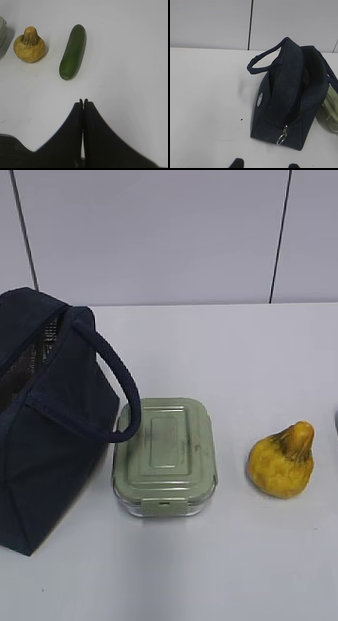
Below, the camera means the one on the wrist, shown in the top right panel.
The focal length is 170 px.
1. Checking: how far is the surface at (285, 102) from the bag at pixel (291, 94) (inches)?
0.7 in
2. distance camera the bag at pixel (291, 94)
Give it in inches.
12.6 in
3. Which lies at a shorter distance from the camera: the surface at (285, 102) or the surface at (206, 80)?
the surface at (285, 102)
